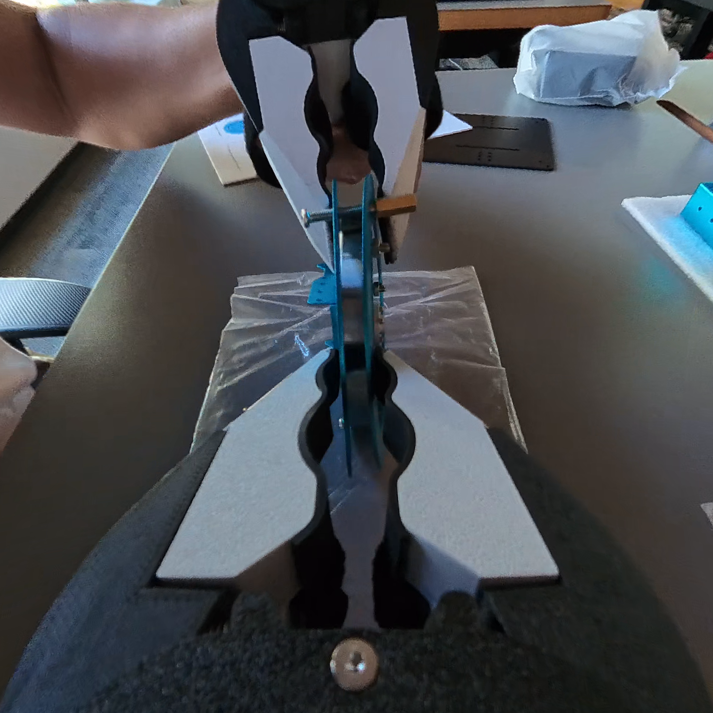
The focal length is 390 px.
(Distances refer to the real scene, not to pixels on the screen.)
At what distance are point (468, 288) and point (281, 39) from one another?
175 mm

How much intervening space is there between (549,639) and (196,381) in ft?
0.734

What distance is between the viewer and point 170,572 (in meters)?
0.061

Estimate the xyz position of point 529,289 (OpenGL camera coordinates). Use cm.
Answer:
(12.4, 4.5, -28.4)

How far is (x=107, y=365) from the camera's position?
248mm

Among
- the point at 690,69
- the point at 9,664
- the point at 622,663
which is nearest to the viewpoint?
the point at 622,663

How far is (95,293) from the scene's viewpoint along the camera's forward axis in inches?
11.72

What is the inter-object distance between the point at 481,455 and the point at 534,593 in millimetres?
31

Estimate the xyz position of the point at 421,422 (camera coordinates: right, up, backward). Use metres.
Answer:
(0.016, -0.017, -0.096)

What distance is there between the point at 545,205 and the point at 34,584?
432mm

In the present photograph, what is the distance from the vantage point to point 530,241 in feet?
1.063

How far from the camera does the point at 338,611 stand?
0.490 feet

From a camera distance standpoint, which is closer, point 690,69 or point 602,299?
point 602,299

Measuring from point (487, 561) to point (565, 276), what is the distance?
0.921 feet

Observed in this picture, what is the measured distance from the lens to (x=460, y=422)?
3.78 inches

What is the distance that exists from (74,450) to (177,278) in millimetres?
147

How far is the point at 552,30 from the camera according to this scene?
0.508 meters

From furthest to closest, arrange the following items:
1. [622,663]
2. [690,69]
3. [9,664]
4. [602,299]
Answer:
[690,69]
[602,299]
[9,664]
[622,663]

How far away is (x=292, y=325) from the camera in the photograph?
10.47 inches

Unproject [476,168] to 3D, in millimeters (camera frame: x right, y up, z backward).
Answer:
(122, 185, -414)

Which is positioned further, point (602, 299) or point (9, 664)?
point (602, 299)

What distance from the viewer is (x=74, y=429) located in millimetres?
217
